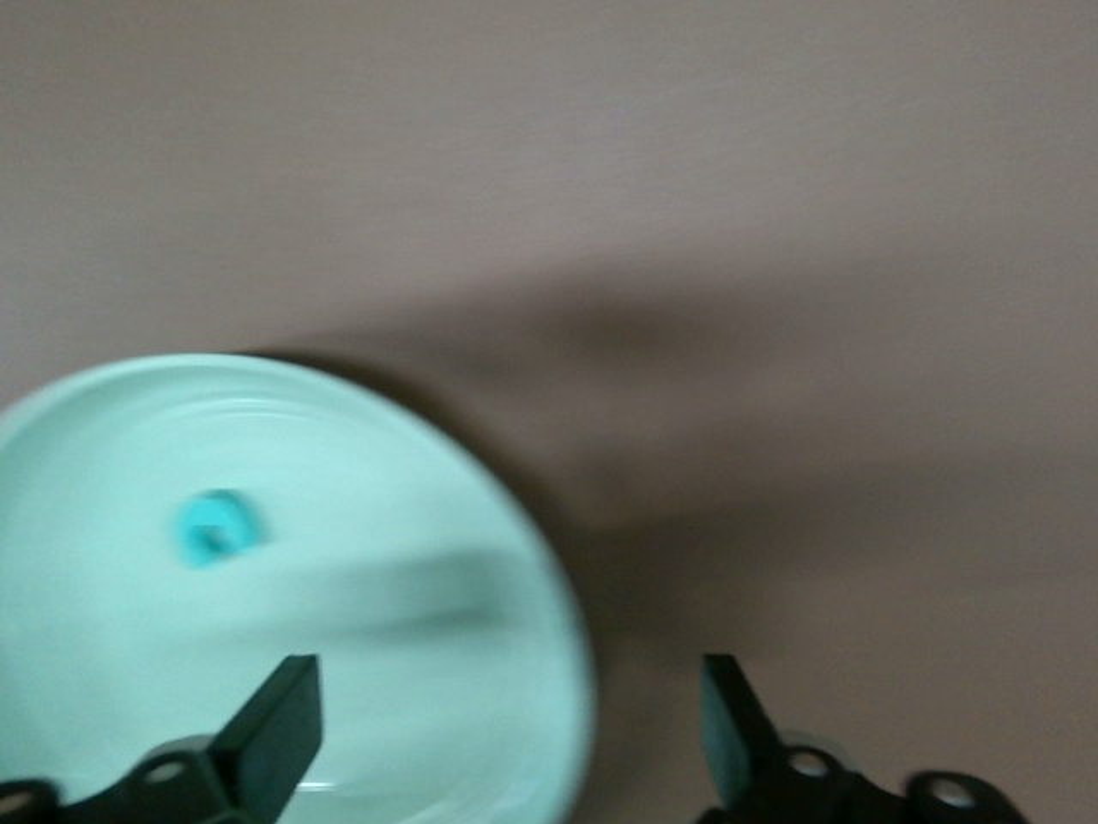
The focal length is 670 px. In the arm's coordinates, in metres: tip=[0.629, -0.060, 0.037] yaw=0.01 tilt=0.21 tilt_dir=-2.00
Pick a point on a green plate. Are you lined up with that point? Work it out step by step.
Green plate: at (215, 515)
Where the gripper would land: (525, 613)
Gap right in the picture ≈ -0.095 m
Gap up in the picture ≈ 0.024 m
Picture right, in the arm's axes = (cos(yaw), sin(yaw)) = (cos(0.01), sin(0.01)) = (1.000, 0.010)
Picture up, in the arm's axes = (-sin(yaw), cos(yaw)) = (-0.010, 1.000)
Move = gap right · picture right + gap up · picture up = -0.095 · (1.000, 0.010) + 0.024 · (-0.010, 1.000) = (-0.095, 0.023) m
Goal = tip + move = (0.629, -0.060) + (-0.095, 0.023) = (0.534, -0.037) m
Length of the move = √((-0.095)² + 0.023²) = 0.098 m
Lined up (within 0.02 m)? 0.098 ≥ 0.02, so no
